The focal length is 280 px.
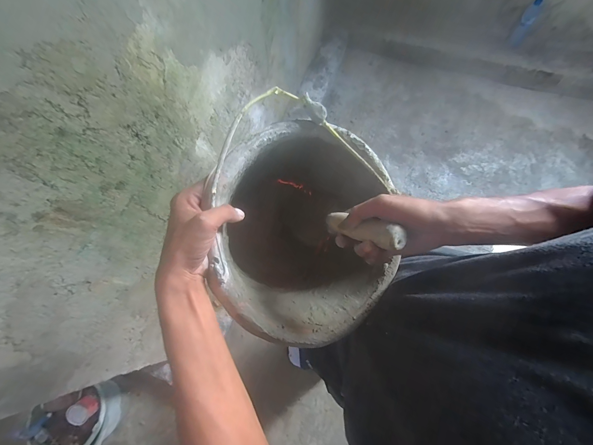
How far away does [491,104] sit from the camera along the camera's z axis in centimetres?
155.8

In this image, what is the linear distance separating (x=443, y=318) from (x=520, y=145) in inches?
67.58

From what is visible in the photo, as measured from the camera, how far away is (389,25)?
1.561 meters

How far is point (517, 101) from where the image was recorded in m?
1.536

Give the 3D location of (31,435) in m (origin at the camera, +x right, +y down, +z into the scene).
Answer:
(-0.928, 0.743, 1.002)

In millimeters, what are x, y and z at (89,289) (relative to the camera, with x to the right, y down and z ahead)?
(-449, 144, 617)

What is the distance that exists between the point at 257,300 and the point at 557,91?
6.750 ft

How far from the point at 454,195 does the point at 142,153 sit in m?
1.430

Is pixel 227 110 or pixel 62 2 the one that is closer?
pixel 62 2

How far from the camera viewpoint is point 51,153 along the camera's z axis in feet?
1.469

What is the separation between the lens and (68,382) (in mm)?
657

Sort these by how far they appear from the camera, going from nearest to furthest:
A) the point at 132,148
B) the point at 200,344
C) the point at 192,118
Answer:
the point at 200,344 → the point at 132,148 → the point at 192,118

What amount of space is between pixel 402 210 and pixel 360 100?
152.0 cm

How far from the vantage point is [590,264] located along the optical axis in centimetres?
19.2

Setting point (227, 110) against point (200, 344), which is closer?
point (200, 344)

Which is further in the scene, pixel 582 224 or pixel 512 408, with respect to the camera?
pixel 582 224

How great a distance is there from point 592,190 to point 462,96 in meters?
1.560

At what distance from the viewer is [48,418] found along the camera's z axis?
104.8 centimetres

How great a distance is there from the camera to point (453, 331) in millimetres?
247

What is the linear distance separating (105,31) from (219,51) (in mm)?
348

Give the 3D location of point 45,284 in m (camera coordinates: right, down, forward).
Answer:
(-0.456, 0.112, 0.518)

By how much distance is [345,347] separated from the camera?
0.447 m

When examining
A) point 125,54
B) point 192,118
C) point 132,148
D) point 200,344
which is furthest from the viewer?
point 192,118
